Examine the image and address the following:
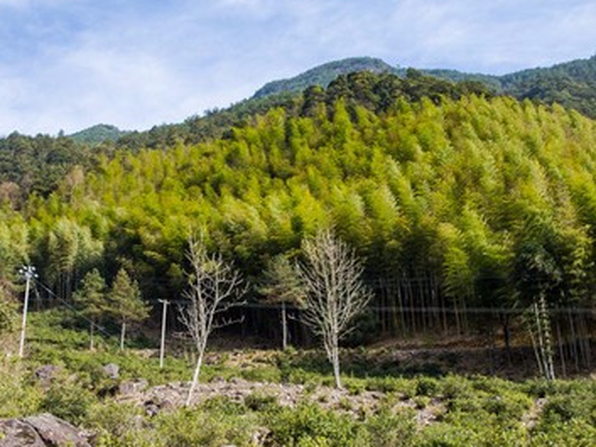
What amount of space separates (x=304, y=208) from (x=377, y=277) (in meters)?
5.82

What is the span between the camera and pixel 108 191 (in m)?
57.4

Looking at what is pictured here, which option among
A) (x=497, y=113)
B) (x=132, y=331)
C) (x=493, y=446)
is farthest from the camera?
(x=497, y=113)

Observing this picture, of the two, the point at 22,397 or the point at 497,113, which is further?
the point at 497,113

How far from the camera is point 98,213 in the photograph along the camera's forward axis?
47.3 meters

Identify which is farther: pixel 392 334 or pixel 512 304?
pixel 392 334

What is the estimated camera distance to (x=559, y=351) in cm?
2452

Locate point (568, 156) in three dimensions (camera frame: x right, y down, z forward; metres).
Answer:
(15.83, -3.96, 37.64)

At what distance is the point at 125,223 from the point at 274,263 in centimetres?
1600

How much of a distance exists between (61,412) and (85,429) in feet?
7.17

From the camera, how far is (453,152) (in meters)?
42.3

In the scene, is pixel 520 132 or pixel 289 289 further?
pixel 520 132

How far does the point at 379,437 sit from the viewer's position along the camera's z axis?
10356mm

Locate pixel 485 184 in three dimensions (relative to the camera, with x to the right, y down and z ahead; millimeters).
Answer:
(9537, -1976, 32679)

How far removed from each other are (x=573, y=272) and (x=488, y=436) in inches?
673

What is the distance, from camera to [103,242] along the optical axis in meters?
44.1

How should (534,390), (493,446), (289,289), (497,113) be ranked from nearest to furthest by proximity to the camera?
(493,446), (534,390), (289,289), (497,113)

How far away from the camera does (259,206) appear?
39.1m

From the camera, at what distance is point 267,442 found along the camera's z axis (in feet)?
34.7

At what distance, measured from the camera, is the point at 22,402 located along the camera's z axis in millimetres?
11303

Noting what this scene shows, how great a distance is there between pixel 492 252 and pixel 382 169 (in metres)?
16.9

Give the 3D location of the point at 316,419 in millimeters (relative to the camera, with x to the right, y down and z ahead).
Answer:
(304, 3188, 10452)

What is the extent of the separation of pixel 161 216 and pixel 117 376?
899 inches
